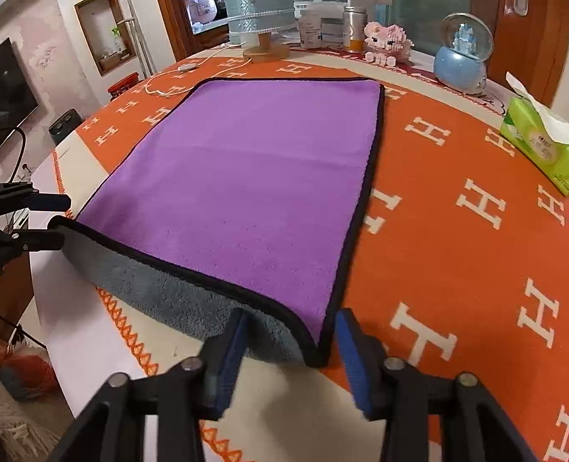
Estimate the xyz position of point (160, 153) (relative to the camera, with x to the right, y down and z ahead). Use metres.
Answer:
(-0.142, -0.091, 0.263)

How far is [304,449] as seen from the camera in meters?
0.099

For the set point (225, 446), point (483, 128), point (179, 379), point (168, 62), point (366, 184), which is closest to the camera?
point (179, 379)

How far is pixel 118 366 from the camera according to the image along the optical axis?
0.442ft

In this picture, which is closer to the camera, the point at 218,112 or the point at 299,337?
the point at 299,337

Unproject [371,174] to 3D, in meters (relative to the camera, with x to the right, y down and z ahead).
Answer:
(0.072, -0.047, 0.201)

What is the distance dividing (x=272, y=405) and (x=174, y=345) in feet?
0.237

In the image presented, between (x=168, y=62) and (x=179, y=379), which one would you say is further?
(x=168, y=62)

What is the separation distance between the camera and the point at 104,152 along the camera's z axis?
31.5 cm

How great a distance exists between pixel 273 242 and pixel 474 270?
14.7 centimetres

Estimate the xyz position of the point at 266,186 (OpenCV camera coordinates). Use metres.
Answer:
(-0.015, -0.036, 0.206)

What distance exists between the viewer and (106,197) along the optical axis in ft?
0.775

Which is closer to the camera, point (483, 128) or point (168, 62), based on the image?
point (483, 128)

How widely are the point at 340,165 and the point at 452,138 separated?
15.3 centimetres

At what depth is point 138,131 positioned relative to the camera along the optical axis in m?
0.328

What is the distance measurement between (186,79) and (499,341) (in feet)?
2.015

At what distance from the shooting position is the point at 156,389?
0.220 feet

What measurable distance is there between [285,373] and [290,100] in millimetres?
290

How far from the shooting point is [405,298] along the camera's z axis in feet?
0.467

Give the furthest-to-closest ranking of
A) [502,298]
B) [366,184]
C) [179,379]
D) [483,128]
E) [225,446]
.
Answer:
1. [483,128]
2. [366,184]
3. [502,298]
4. [225,446]
5. [179,379]

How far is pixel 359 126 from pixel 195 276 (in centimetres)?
21.0

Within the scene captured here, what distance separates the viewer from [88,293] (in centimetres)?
17.2

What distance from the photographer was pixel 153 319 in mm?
154
